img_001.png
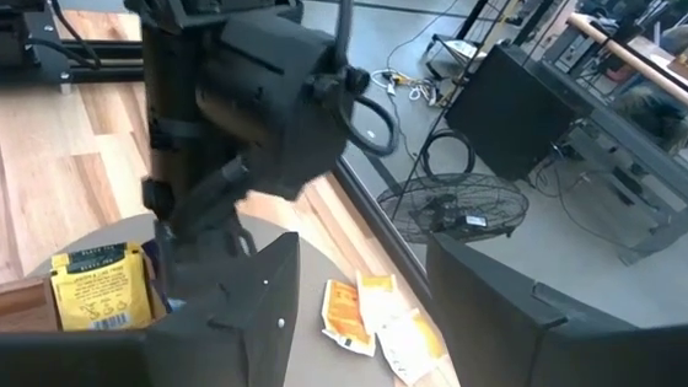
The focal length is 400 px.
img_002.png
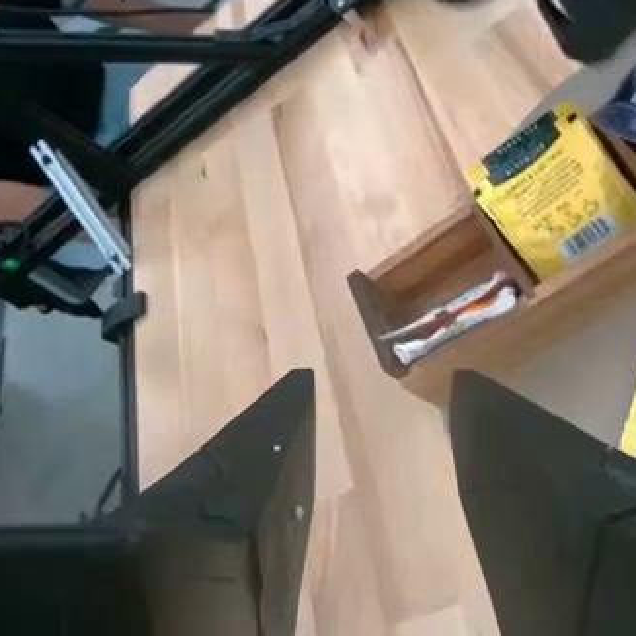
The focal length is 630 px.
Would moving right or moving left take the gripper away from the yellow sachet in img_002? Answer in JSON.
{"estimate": "left"}
